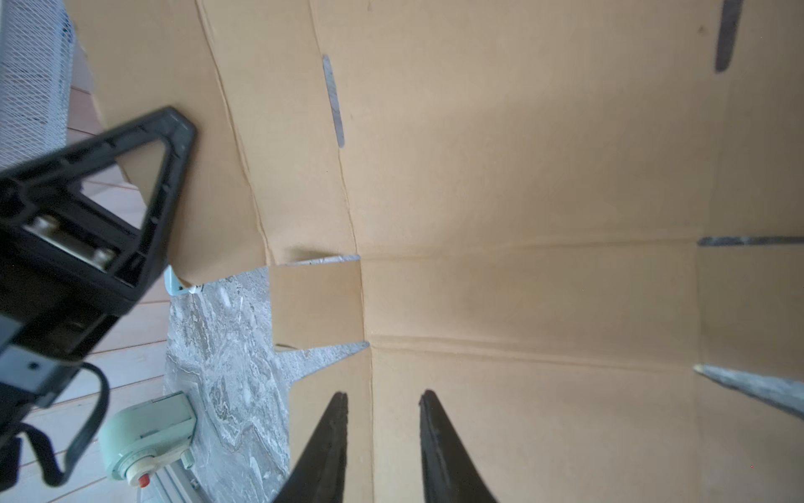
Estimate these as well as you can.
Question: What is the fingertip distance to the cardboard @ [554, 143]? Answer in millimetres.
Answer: 116 millimetres

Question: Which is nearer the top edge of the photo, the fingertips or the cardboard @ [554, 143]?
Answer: the cardboard @ [554, 143]

